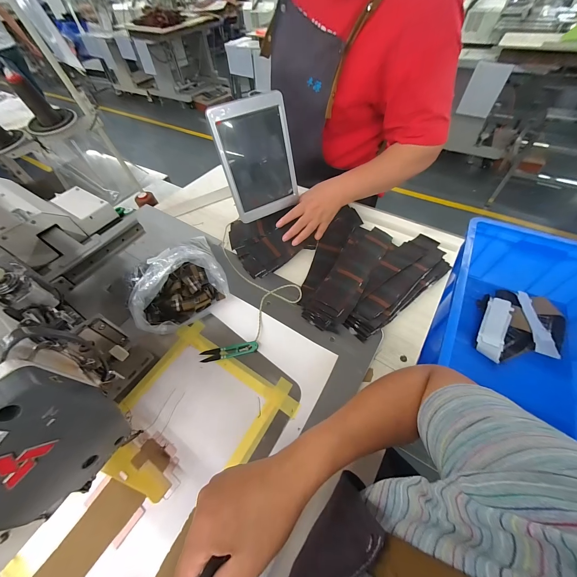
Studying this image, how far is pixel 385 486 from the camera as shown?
0.232 metres

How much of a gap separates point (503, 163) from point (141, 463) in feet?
9.470

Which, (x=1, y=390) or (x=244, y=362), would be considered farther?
(x=244, y=362)

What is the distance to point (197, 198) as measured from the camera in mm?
759

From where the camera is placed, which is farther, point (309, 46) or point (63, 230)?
point (63, 230)

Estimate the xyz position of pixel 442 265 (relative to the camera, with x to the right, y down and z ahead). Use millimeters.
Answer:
(339, -51, 534)

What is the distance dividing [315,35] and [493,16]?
7.109 feet

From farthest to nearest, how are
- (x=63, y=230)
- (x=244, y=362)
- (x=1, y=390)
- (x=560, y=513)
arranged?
(x=63, y=230), (x=244, y=362), (x=1, y=390), (x=560, y=513)

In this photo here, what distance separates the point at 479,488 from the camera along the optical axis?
0.543 ft

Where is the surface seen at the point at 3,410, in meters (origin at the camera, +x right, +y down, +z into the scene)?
(-0.198, 0.085, 0.169)

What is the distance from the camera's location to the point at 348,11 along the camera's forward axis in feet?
1.501

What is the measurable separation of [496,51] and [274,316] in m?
2.388

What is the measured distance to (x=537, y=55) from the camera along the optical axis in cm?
148.4

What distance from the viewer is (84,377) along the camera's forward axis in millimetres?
260

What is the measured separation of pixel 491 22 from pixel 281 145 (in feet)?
7.697

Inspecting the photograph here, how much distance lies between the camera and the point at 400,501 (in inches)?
8.46

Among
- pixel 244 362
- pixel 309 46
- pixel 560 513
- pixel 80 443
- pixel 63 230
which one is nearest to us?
pixel 560 513

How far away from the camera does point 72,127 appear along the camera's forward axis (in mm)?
737

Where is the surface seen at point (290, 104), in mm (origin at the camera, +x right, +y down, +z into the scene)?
(4, -444, 587)

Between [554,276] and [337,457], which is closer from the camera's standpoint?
[337,457]

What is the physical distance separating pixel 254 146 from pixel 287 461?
511 mm

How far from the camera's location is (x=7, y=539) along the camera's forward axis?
0.682 feet

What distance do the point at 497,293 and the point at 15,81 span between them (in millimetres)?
1380
